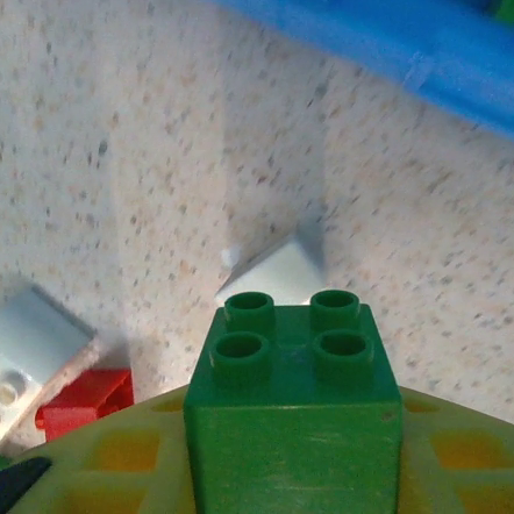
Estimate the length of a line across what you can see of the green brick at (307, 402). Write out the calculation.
Actual size: about 3.1 cm
Edges: (185, 402), (400, 402)
Apparent size = 400 - 185 = 215 px
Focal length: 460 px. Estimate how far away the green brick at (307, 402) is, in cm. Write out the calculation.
Distance = focal length * actual size / apparent size = 460 * 3.1 / 215 = 6.6 cm
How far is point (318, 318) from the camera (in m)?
0.083
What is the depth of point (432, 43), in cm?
11.1
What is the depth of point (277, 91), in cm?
16.8
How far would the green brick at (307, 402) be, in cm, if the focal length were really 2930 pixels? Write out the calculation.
Distance = focal length * actual size / apparent size = 2930 * 3.1 / 215 = 42.2 cm
